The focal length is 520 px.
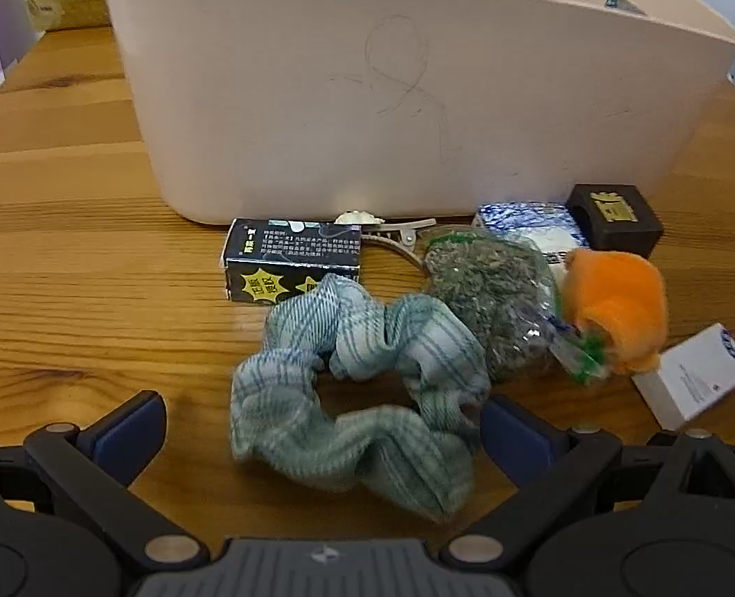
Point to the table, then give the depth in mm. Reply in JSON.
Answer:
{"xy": [48, 253], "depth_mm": 206}

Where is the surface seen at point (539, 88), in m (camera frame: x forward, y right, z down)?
(0.173, 0.065, -0.076)

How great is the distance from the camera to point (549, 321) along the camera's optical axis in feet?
0.521

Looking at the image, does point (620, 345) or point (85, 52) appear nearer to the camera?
point (620, 345)

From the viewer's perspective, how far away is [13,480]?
79 mm

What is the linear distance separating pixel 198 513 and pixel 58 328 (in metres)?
0.097

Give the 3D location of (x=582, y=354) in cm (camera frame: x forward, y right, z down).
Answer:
(14.5, 6.5, 1.7)

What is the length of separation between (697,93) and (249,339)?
8.88 inches

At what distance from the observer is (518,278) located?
17.2 cm

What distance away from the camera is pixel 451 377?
6.14 inches

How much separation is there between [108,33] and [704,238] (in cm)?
46.5

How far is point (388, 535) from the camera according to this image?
15.4 centimetres

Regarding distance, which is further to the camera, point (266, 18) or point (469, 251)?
point (469, 251)

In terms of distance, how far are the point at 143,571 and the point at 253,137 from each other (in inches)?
5.98

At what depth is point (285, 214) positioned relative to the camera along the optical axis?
212 mm

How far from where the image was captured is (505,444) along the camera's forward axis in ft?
0.413

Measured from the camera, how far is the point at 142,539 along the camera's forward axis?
0.061 metres

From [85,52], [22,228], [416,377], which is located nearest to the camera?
[416,377]
